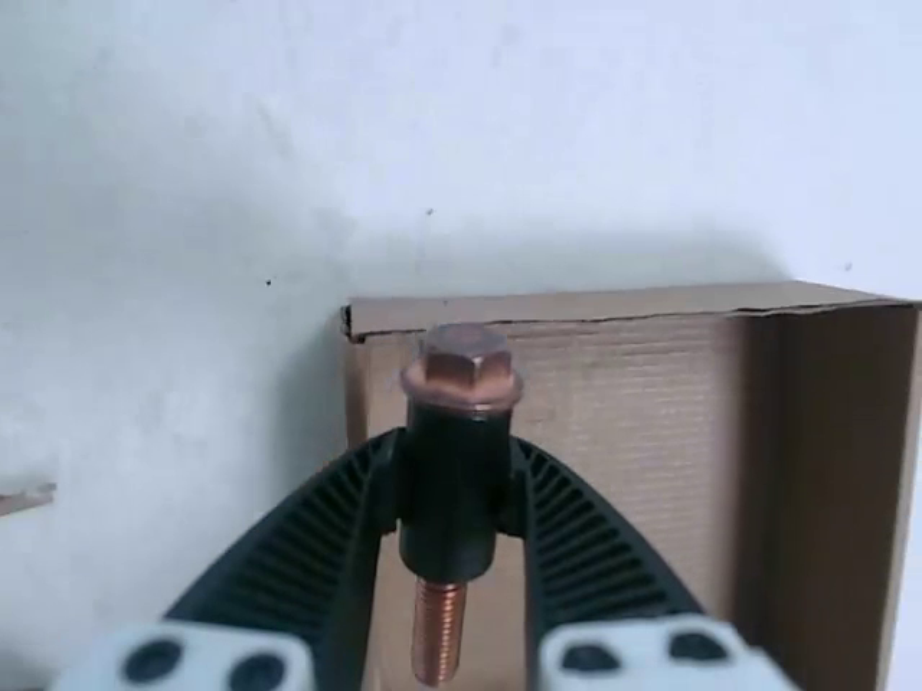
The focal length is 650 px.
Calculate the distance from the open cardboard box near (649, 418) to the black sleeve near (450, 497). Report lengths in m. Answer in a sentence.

The 3D distance between the open cardboard box near (649, 418) and the black sleeve near (450, 497) comes to 0.116 m.

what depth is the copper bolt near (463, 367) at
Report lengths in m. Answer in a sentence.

The camera sees the copper bolt near (463, 367) at a depth of 0.110 m.

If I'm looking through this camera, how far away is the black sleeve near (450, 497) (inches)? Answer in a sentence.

In camera coordinates, the black sleeve near (450, 497) has a depth of 4.7 in.

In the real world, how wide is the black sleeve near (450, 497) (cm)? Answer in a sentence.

A grasp on the black sleeve near (450, 497) requires a jaw opening of about 2.0 cm.

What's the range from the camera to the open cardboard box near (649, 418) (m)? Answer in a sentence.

The open cardboard box near (649, 418) has a depth from the camera of 0.217 m.

